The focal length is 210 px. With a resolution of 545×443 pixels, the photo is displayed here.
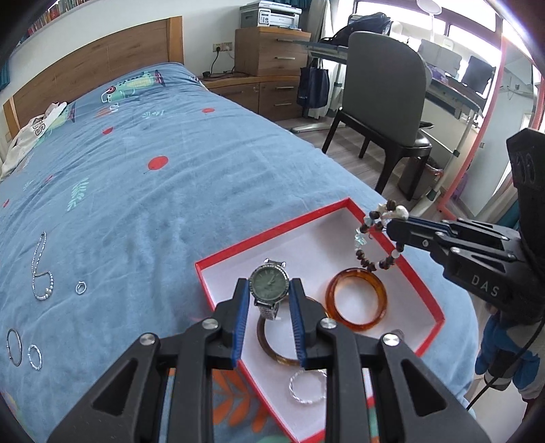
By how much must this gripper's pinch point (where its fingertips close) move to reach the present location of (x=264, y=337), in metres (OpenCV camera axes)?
(-0.005, 0.070, 0.053)

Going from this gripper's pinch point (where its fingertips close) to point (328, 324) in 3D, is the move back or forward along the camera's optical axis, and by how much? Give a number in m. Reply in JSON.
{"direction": "back", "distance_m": 0.055}

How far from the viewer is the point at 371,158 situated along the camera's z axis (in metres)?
1.369

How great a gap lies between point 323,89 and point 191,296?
1.667 metres

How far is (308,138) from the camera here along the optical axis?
1.476 metres

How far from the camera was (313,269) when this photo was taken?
9.30 inches

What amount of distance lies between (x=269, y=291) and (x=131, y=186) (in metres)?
0.334

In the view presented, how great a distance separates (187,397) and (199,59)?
1891mm

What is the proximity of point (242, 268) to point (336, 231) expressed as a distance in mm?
129

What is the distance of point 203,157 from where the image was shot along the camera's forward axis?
363 millimetres

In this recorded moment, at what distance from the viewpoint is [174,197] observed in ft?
0.965

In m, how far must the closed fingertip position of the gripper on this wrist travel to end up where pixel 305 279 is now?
0.108

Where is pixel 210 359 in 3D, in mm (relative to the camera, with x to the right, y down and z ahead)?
(-21, 46, 62)

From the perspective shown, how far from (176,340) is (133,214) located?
0.273m

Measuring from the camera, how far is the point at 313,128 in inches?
61.84

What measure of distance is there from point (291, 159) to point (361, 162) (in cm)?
116.4

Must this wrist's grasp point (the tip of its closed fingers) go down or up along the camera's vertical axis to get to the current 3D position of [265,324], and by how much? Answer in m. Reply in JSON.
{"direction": "down", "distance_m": 0.060}

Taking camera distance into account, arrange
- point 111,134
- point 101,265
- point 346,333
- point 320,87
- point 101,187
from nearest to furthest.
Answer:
point 346,333 < point 101,265 < point 101,187 < point 111,134 < point 320,87

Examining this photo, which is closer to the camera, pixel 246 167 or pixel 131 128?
pixel 246 167

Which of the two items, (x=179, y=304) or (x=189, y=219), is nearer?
(x=179, y=304)

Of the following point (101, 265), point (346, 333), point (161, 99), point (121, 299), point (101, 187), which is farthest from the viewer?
point (161, 99)

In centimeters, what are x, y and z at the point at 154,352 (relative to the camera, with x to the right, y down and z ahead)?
(-4.0, 4.2, 5.5)

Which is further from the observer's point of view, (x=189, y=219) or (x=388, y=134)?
(x=388, y=134)

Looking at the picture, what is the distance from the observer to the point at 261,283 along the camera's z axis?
11.9cm

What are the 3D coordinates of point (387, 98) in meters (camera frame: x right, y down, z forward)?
(0.470, -0.525, 0.622)

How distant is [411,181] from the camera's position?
41.49 inches

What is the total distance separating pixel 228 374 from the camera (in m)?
0.161
